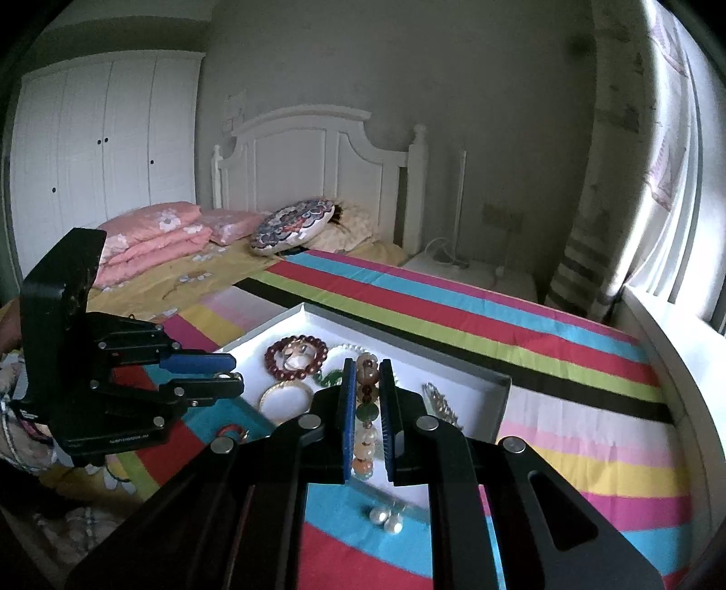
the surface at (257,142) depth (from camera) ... 55.5 inches
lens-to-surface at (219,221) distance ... 54.2 inches
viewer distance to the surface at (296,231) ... 38.4 inches
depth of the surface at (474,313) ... 17.6 inches
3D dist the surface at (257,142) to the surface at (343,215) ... 32.7 inches
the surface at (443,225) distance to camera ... 44.5 inches
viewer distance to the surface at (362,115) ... 42.8 inches
